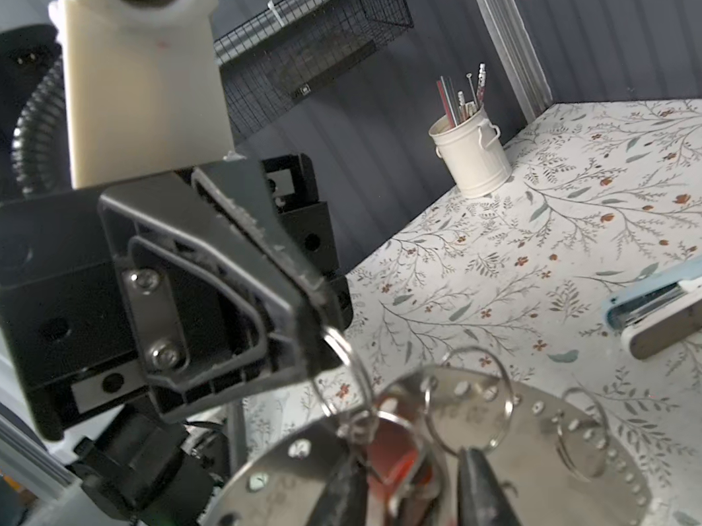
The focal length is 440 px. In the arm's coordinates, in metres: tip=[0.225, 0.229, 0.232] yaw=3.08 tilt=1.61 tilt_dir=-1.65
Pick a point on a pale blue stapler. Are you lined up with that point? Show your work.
Pale blue stapler: at (683, 301)
Spot straight below the gripper: (407, 472)
Error right in the picture ~ 0.134 m
Error up in the picture ~ 0.211 m
Picture right, in the arm's axes = (cos(yaw), sin(yaw)) = (cos(3.08), sin(3.08)) = (-0.998, 0.062)
Picture up, in the arm's axes = (-sin(yaw), cos(yaw)) = (-0.062, -0.998)
Move = error right * picture right + error up * picture up = 0.134 * (-0.998, 0.062) + 0.211 * (-0.062, -0.998) = (-0.147, -0.202) m
New position = tip + move = (0.225, 0.229) + (-0.147, -0.202) = (0.078, 0.027) m
Length of the move = sqrt((-0.147)**2 + (-0.202)**2) = 0.250 m
Lined up (within 0.02 m)? 0.250 >= 0.02, so no
